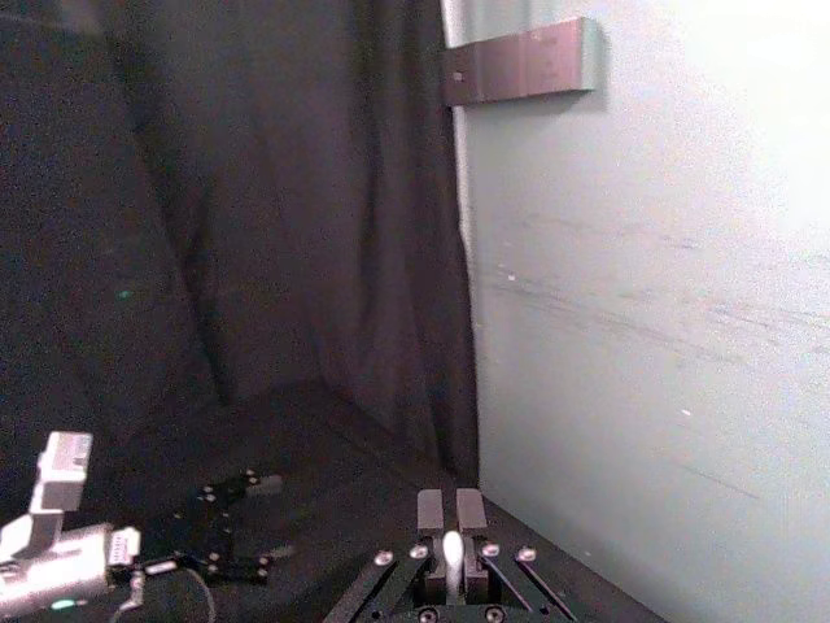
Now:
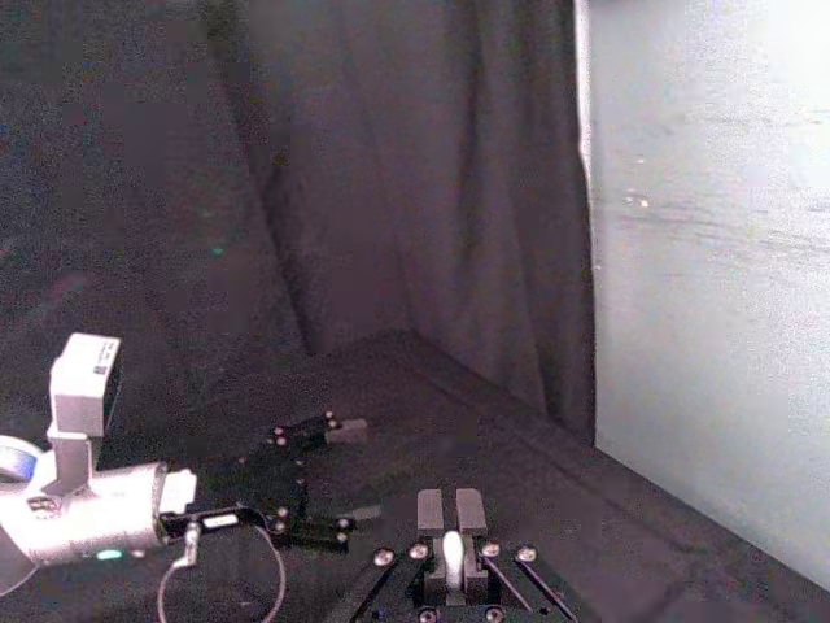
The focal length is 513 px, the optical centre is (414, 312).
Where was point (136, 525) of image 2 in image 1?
[90, 576]
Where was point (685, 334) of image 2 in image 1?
[544, 383]
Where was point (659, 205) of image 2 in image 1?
[524, 281]
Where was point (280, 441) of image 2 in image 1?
[210, 498]
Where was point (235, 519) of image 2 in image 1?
[174, 565]
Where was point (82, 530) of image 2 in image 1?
[42, 584]
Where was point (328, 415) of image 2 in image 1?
[249, 473]
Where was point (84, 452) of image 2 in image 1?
[56, 523]
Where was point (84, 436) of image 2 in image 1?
[60, 511]
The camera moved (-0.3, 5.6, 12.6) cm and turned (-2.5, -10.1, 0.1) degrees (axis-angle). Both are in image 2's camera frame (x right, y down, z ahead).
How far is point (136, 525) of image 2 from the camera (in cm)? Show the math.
In image 1: (90, 576)
Lens distortion: small
With the camera's turn undone = (90, 576) rotated by (2.5, 10.1, -0.1) degrees = (210, 528)
Parallax in x = 210 - 136 = 74 px
Pixels from centre = 210 - 414 = -204 px
Depth = (focal length · move right - pixels from centre · move ahead) / parallax = (513 · (-0.3) - (-204) · 12.6) / 74 = (-153.9 - (-2570.4)) / 74 = 2416.5 / 74 = 32.7 cm
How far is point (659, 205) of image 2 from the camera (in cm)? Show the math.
In image 1: (524, 281)
Lens distortion: small
With the camera's turn undone = (524, 281) rotated by (2.5, 10.1, -0.1) degrees = (624, 256)
Parallax in y = 256 - 205 = 51 px
Pixels from centre = 256 - 312 = -56 px
Depth = (focal length · move down - pixels from centre · move ahead) / parallax = (513 · 5.6 - (-56) · 12.6) / 51 = (2872.8 - (-705.6)) / 51 = 3578.4 / 51 = 70.2 cm
